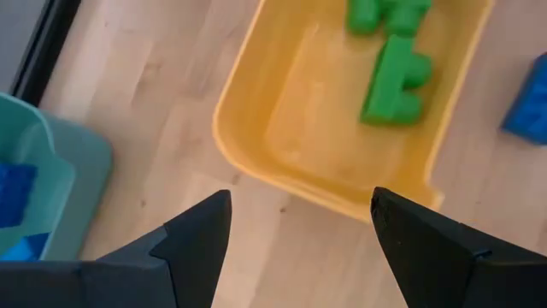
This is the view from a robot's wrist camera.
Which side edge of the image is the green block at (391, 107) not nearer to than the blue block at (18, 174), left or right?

left

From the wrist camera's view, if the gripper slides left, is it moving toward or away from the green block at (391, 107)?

away from

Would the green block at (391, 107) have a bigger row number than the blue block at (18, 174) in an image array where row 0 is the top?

no

